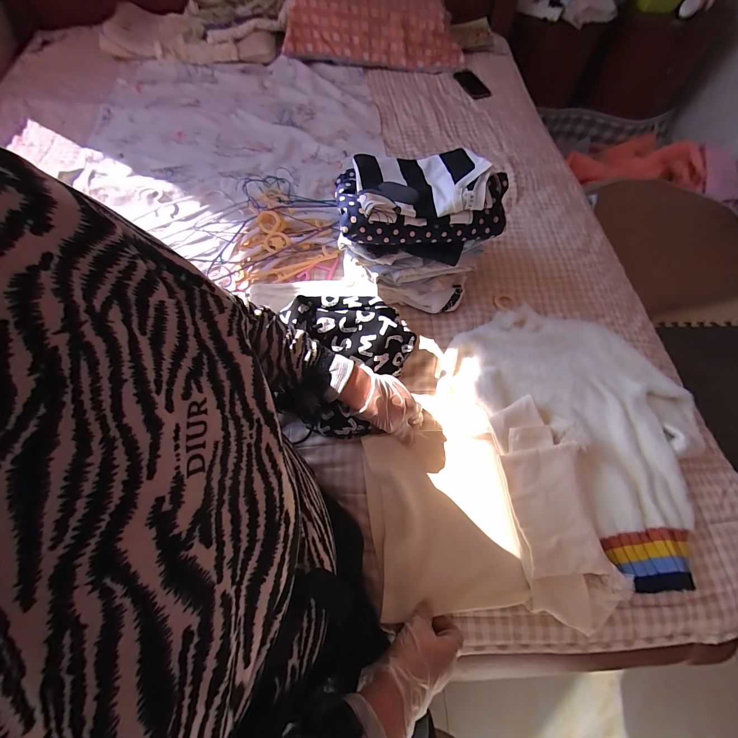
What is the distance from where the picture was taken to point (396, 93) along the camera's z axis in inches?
43.15

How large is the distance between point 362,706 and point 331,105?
136.5 centimetres

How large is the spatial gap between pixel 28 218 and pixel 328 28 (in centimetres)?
133.1

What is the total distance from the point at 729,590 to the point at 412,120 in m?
1.35

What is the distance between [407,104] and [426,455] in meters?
1.12

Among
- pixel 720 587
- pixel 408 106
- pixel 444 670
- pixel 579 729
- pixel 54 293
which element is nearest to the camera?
pixel 54 293

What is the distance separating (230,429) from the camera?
0.21 meters

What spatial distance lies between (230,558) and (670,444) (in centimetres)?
67.2

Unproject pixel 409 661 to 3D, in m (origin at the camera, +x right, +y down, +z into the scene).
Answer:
(0.044, 0.320, 0.343)

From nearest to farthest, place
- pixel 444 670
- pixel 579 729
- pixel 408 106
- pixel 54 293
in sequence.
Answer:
pixel 54 293, pixel 444 670, pixel 579 729, pixel 408 106

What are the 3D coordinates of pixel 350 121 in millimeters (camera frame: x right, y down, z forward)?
(-60, -794, 1007)

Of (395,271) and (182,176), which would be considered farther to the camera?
(182,176)

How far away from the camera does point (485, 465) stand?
1.634ft

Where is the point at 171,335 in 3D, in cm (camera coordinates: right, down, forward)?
(-12.9, -2.2, 20.5)

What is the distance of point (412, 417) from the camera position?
498 millimetres

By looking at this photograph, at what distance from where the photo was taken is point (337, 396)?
441 mm

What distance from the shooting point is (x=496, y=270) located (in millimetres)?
719

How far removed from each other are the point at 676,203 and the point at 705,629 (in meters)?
1.57

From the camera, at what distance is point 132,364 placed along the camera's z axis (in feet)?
0.56

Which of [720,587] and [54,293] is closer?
[54,293]

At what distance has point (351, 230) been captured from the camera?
0.49 meters

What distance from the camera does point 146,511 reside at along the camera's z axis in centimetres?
16.7

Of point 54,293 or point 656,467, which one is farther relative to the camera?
point 656,467
